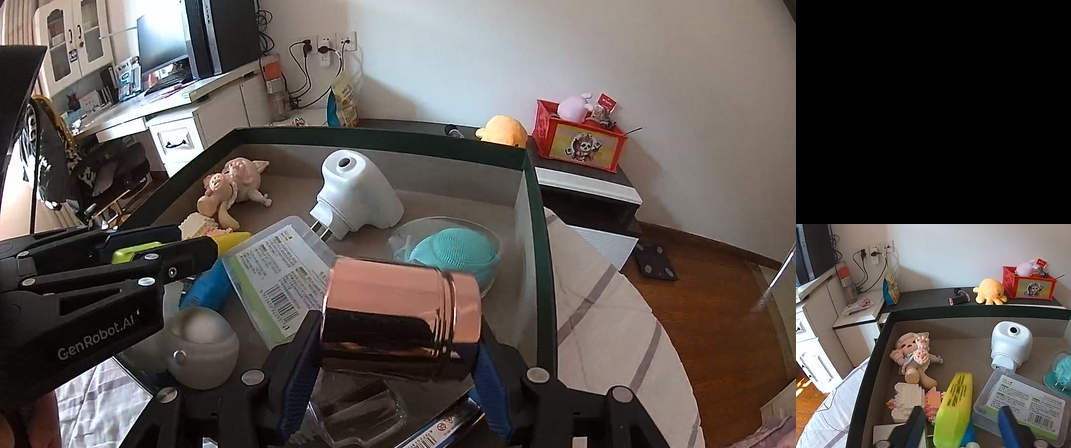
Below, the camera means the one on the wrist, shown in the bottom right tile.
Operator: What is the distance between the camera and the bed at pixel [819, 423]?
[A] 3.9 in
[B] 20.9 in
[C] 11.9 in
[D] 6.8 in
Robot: [D]
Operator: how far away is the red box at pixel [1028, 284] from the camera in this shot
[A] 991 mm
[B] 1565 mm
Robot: [A]
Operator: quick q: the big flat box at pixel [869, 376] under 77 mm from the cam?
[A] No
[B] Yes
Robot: [A]
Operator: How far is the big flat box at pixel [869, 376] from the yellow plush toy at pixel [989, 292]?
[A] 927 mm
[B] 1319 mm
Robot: [A]
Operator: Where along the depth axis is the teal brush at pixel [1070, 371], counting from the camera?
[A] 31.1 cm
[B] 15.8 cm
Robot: [B]
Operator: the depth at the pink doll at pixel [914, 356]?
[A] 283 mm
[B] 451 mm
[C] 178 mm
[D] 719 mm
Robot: [C]
